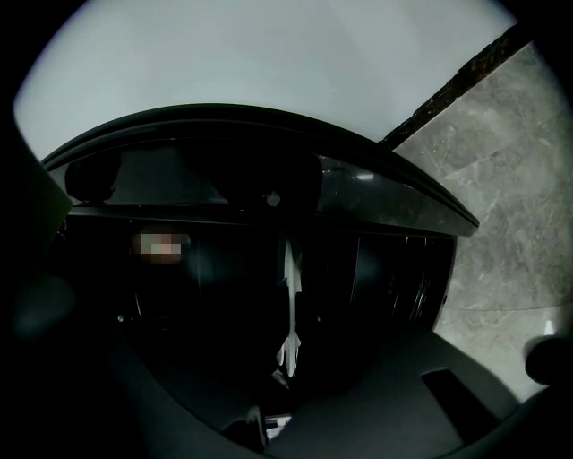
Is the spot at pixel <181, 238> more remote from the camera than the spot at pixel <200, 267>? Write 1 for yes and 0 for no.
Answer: 0
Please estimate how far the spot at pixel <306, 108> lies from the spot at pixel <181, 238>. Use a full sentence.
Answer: The distance from the spot at pixel <306, 108> to the spot at pixel <181, 238> is 44.6 centimeters.
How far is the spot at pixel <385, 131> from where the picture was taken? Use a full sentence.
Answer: The camera sees the spot at pixel <385, 131> at a depth of 36.2 centimeters.
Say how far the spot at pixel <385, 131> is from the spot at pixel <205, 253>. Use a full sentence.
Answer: In the real scene, the spot at pixel <385, 131> and the spot at pixel <205, 253> are separated by 67.8 centimeters, point to point.
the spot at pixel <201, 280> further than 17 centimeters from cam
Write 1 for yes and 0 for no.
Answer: 1
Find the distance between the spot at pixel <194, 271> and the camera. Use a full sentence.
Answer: The estimated depth of the spot at pixel <194, 271> from the camera is 28.5 centimeters.
